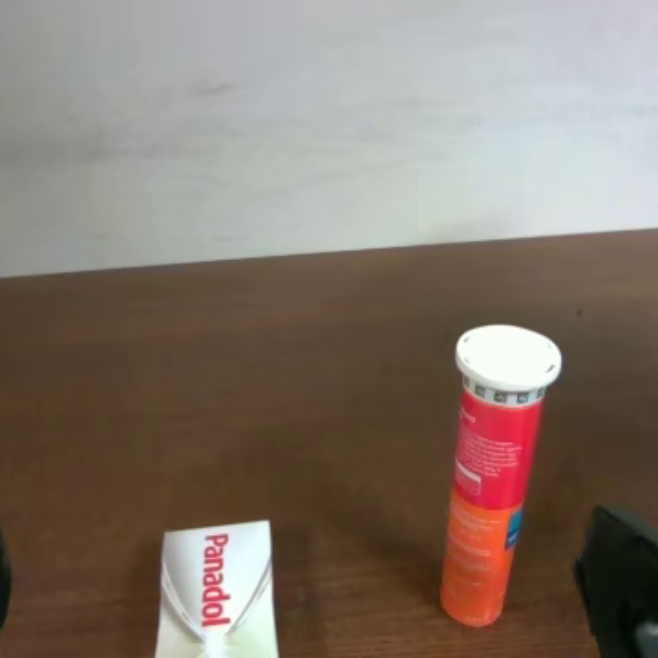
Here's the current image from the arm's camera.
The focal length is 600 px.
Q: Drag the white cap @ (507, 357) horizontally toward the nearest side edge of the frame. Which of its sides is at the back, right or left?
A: left
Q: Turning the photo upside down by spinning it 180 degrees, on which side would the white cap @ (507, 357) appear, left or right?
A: left
